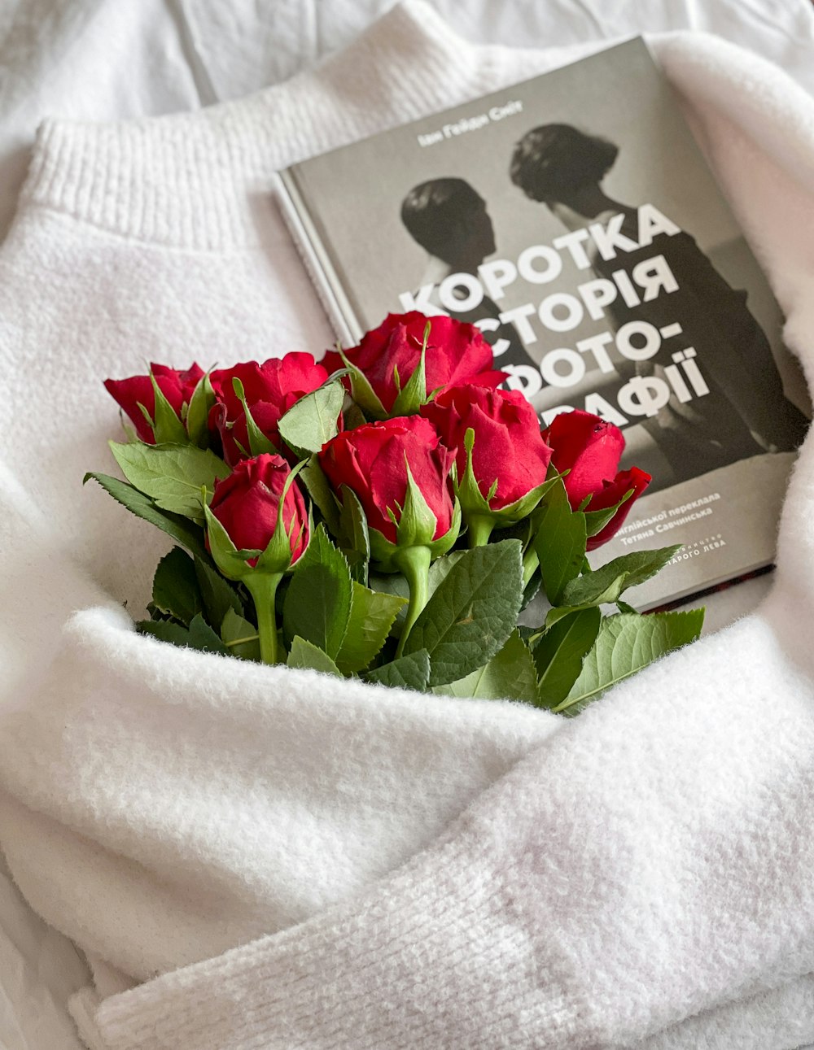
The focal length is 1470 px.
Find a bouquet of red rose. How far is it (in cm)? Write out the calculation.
Location: (390, 519)
Opposite edges: (112, 443), (701, 612)
Apparent size = sqrt((701 - 112)^2 + (612 - 443)^2) = 613 px
True size: about 19.9 cm
Depth = focal length * true size / apparent size = 1470 * 19.9 / 613 = 47.7 cm
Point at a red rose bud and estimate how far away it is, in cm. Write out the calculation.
Location: (405, 356)
Opposite edges: (324, 358), (489, 354)
Apparent size = sqrt((489 - 324)^2 + (358 - 354)^2) = 165 px
True size: about 5.6 cm
Depth = focal length * true size / apparent size = 1470 * 5.6 / 165 = 49.9 cm
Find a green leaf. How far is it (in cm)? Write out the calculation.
Location: (629, 650)
Opposite edges: (554, 709), (702, 609)
Apparent size = sqrt((702 - 554)^2 + (709 - 609)^2) = 179 px
True size: about 6.3 cm
Depth = focal length * true size / apparent size = 1470 * 6.3 / 179 = 51.7 cm
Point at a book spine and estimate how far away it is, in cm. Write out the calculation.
Location: (317, 259)
Opposite edges: (278, 172), (354, 345)
Apparent size = sqrt((354 - 278)^2 + (345 - 172)^2) = 189 px
True size: about 8.6 cm
Depth = focal length * true size / apparent size = 1470 * 8.6 / 189 = 66.9 cm
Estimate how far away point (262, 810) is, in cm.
48.8
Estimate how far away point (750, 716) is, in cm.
51.2
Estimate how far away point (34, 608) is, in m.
0.555
